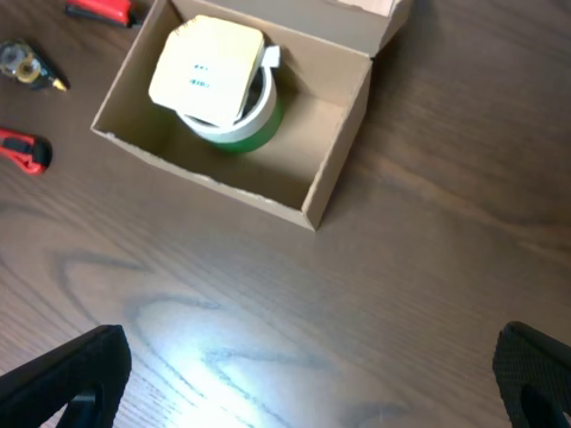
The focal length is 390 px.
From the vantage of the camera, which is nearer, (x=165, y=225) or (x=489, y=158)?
(x=489, y=158)

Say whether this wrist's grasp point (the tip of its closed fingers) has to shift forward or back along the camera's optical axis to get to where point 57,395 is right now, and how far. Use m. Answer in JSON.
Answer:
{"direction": "back", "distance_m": 0.020}

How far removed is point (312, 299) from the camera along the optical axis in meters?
0.367

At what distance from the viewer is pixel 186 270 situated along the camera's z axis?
0.391m

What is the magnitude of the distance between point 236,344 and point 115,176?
0.711 ft

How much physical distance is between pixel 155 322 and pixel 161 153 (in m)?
0.173

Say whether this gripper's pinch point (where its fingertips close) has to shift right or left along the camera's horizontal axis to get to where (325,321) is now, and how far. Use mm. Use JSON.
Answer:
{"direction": "right", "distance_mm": 32}

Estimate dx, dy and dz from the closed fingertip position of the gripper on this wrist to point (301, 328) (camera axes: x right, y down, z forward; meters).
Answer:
(0.010, 0.074, 0.269)

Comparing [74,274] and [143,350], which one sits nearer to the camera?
[143,350]

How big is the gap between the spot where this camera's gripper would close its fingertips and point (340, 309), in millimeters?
276

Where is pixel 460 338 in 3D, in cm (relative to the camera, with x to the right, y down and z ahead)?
(15.9, 11.2, 33.9)

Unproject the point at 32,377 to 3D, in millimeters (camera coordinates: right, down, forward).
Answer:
(-46, 30, 73)

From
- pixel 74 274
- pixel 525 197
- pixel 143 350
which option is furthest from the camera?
pixel 74 274

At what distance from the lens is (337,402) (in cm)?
34.7

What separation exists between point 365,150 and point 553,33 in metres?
0.229

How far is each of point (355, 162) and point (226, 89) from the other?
0.145 metres

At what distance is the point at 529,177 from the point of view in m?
0.353

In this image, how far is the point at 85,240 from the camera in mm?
414

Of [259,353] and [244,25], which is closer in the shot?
[244,25]

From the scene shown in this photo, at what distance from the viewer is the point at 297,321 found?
365 mm

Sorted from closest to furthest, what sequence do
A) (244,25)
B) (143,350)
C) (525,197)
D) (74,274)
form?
(244,25)
(525,197)
(143,350)
(74,274)

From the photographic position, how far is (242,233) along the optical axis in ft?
1.275

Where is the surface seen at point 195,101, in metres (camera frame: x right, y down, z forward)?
(-0.072, -0.091, 0.315)

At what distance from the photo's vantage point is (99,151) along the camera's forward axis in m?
0.429

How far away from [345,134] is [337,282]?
13.8 centimetres

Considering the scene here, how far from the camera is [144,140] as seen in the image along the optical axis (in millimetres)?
381

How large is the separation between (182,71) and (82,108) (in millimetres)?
188
